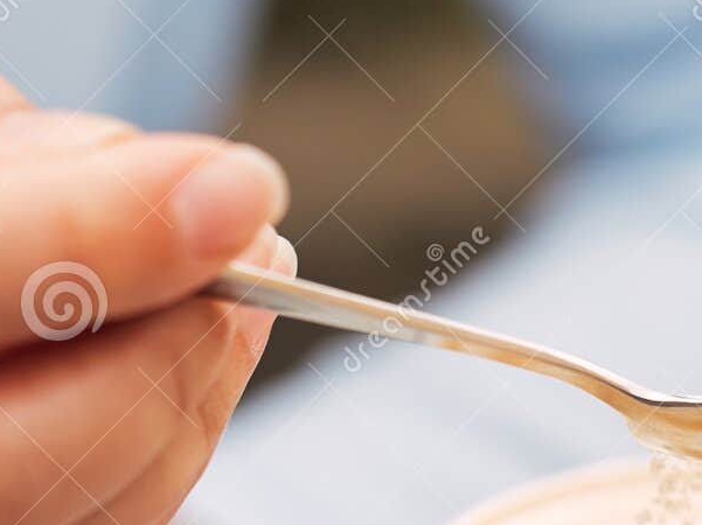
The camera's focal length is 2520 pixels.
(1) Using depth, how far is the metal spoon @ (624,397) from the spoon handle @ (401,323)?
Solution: 4.1 cm
